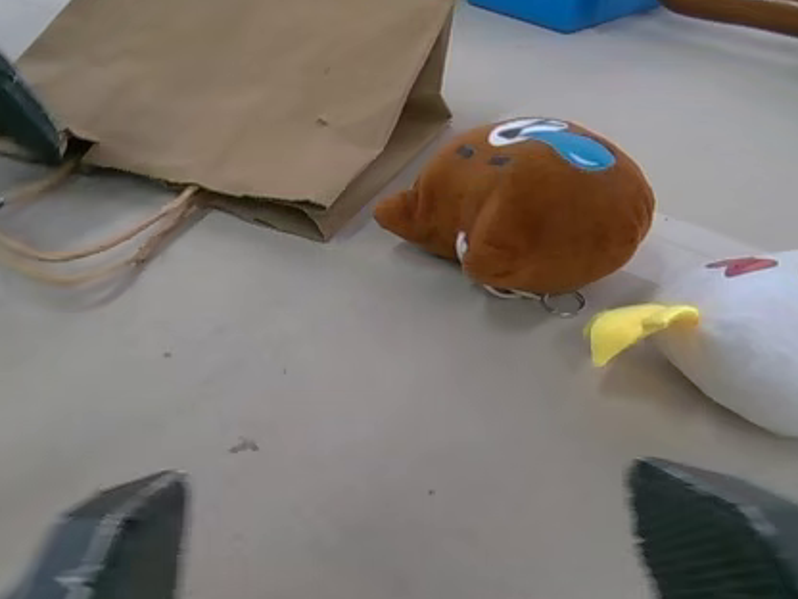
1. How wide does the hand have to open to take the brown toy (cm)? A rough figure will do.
approximately 8 cm
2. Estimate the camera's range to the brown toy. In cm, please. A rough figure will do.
approximately 25 cm
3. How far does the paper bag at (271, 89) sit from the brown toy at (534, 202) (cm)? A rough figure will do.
approximately 16 cm
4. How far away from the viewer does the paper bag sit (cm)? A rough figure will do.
approximately 36 cm
